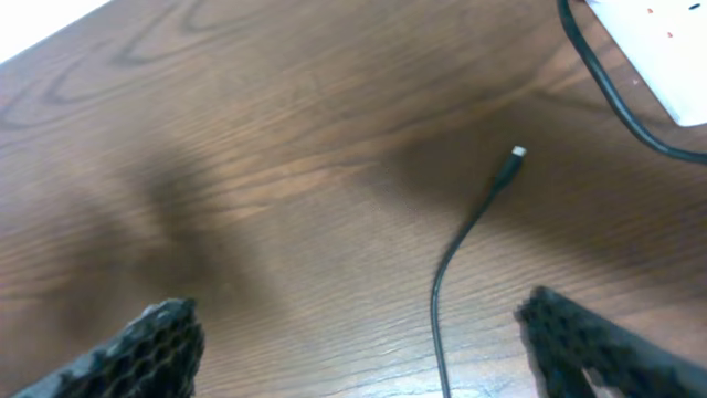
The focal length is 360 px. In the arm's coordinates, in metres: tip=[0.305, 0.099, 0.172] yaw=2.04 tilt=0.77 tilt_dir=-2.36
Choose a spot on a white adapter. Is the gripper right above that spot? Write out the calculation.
White adapter: at (656, 28)
Where the gripper would land: (421, 315)
Error right in the image ≈ 0.170 m
Error up in the image ≈ 0.186 m
Image right, in the arm's axes = (cos(yaw), sin(yaw)) = (cos(2.04), sin(2.04)) = (-0.452, 0.892)
Image up, in the arm's axes = (-sin(yaw), cos(yaw)) = (-0.892, -0.452)
Move = error right * image right + error up * image up = 0.170 * (-0.452, 0.892) + 0.186 * (-0.892, -0.452) = (-0.243, 0.068) m
Target = tip + move = (0.305, 0.099) + (-0.243, 0.068) = (0.062, 0.167) m
Length of the move = sqrt((-0.243)^2 + 0.068^2) = 0.252 m
Lined up (within 0.02 m)? 0.252 >= 0.02, so no
